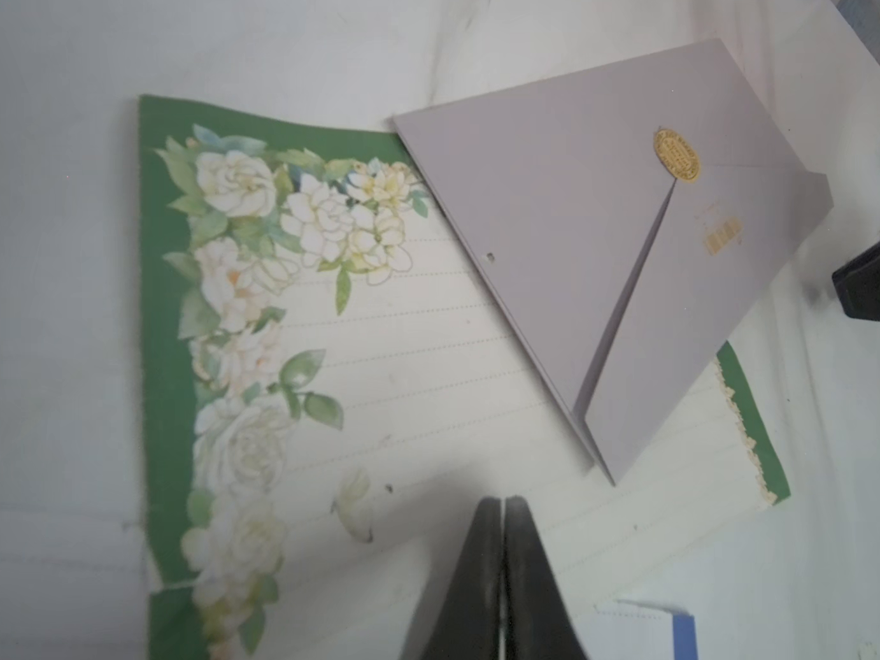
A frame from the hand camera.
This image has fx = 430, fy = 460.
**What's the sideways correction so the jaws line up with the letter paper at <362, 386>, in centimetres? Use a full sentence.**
The horizontal offset in the image from the tool tip to the letter paper at <362, 386> is 3.2 cm left.

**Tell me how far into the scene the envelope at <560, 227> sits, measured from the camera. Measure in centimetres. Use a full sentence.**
The envelope at <560, 227> sits 13.9 cm from the camera.

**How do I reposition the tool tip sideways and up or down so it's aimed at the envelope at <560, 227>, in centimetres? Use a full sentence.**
You point straight at the envelope at <560, 227> after moving 1.8 cm right and 4.0 cm up.

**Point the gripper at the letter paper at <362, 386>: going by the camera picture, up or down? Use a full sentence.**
For the fingers to point right at the letter paper at <362, 386>, the wrist-cam view says move up.

